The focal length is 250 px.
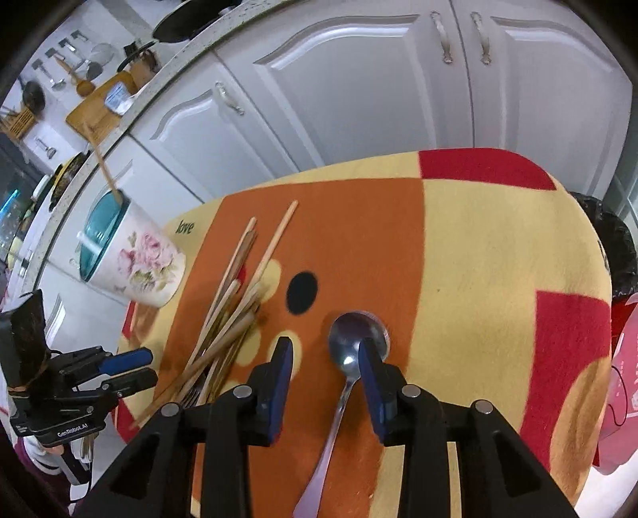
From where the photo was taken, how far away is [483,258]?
0.466 feet

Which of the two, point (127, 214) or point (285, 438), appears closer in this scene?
point (285, 438)

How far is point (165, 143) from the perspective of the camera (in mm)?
554

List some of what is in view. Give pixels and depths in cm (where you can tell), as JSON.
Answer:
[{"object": "metal spoon", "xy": [351, 359], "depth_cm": 13.9}, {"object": "black bin", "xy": [613, 247]}]

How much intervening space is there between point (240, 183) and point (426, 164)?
65.8cm

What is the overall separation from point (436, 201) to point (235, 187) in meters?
0.715

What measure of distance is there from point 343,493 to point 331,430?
4.7 cm

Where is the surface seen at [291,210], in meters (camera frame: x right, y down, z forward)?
(-0.030, -0.073, 0.237)

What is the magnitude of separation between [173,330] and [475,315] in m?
0.296

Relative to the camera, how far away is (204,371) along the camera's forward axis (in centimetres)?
19.5

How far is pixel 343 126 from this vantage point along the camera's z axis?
17.94 inches

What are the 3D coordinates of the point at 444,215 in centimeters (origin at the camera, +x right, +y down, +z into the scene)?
(9.5, -5.2, 16.8)

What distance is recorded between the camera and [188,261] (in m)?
0.292

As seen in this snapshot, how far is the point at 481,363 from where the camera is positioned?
4.63 inches

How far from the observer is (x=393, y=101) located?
14.50 inches

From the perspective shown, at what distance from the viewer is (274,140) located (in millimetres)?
528

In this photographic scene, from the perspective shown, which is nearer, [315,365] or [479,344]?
[479,344]

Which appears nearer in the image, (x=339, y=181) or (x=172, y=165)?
(x=339, y=181)
